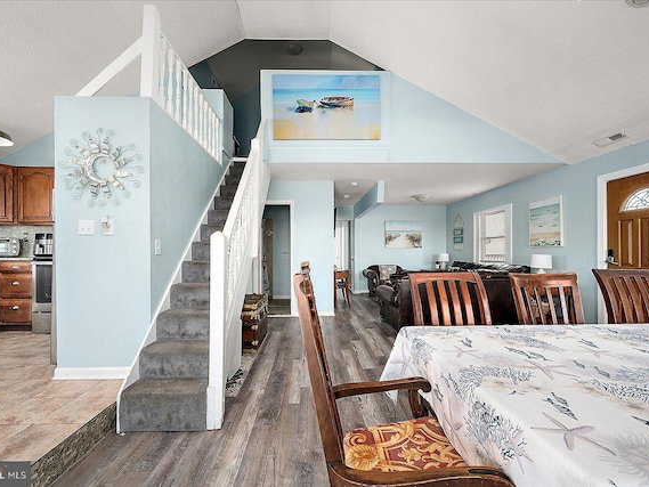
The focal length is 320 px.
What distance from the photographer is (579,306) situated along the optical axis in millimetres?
1859

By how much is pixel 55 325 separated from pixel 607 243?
5767mm

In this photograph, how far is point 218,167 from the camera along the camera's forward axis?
14.3ft

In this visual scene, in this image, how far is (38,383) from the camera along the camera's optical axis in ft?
7.50

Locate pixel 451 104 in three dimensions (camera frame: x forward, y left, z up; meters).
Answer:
(4.35, -1.72, 1.90)

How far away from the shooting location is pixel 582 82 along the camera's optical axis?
2994 millimetres

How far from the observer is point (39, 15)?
295 centimetres

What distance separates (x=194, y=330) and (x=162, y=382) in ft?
1.42

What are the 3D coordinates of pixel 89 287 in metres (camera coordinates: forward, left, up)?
(2.40, 1.82, -0.34)

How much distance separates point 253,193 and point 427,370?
112 inches

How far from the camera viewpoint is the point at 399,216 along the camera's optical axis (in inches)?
344

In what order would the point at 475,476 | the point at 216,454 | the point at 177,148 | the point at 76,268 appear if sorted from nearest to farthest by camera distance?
the point at 475,476, the point at 216,454, the point at 76,268, the point at 177,148

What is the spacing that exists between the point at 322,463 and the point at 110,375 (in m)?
1.79

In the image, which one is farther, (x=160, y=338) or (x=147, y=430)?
(x=160, y=338)

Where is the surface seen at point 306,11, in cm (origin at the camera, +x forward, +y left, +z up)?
(421, 25, 310)

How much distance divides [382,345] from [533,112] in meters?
3.23

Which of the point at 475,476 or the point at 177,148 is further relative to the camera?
the point at 177,148

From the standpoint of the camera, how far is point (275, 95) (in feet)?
14.5

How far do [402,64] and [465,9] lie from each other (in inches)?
50.5

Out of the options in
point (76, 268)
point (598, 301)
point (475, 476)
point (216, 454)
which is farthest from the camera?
point (598, 301)

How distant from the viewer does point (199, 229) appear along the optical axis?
139 inches

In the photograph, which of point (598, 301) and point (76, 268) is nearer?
point (76, 268)

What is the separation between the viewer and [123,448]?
71.5 inches
